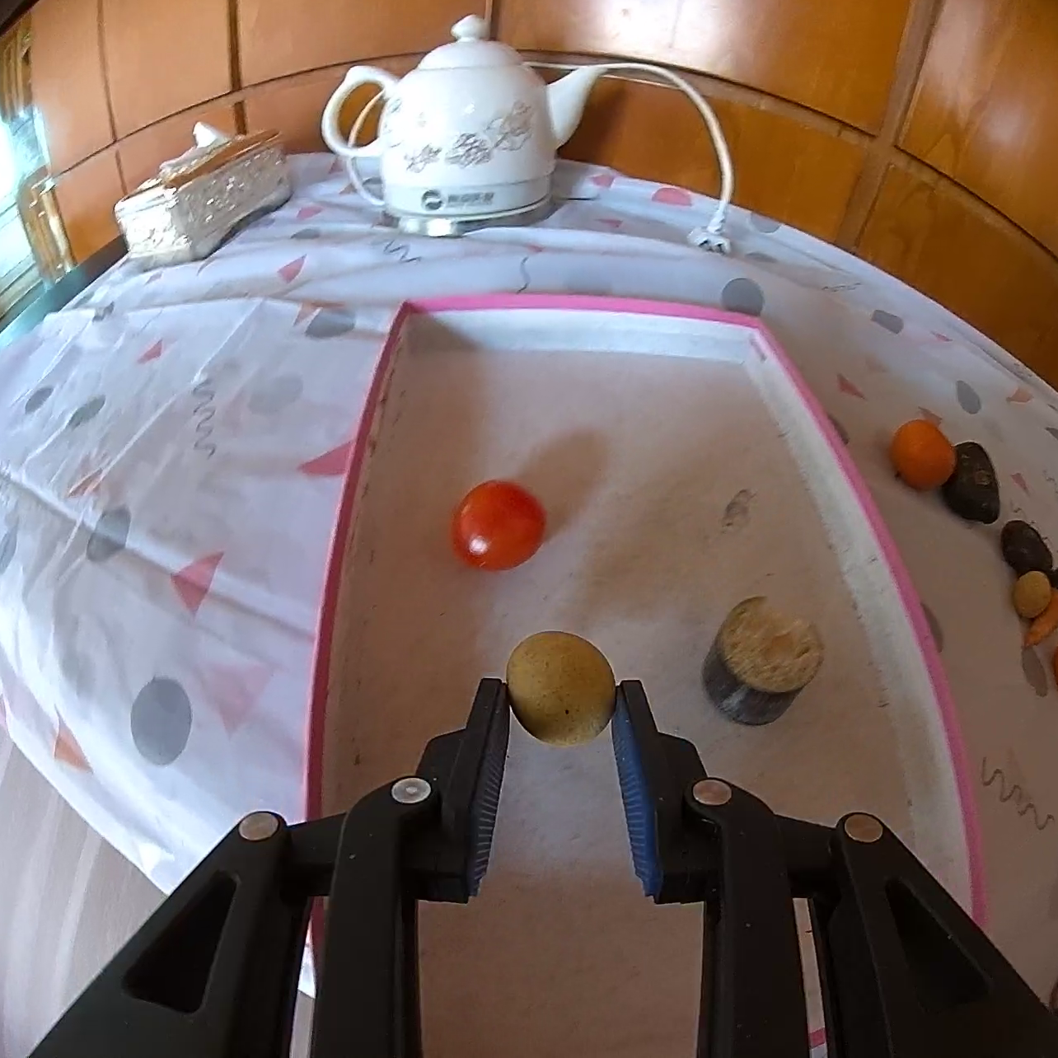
Suppose the image is cut in two down the middle and only the left piece is saved. Is the part of the silver tissue box seen at (206, 193) in the saved piece?
yes
If the red tomato seen at (499, 520) were pushed straight away from the orange seen at (920, 449), which way would it move from the camera's view, right or left?
left
Measuring x from the photo's centre, increasing to the right, is the silver tissue box seen at (206, 193)'s horizontal error positive or negative?
negative
To move the orange seen at (920, 449) off the picture by the shortest route, should it be slid left or right?
right
